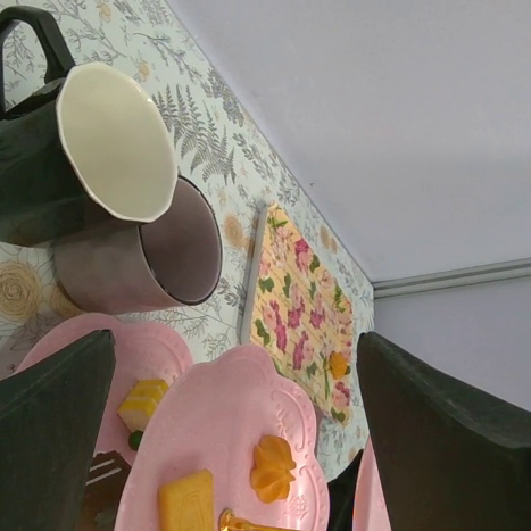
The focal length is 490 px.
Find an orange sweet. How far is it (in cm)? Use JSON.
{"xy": [272, 478], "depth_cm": 31.0}
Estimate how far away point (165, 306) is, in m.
0.321
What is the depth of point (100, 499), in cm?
28.5
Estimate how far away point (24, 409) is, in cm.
8.7
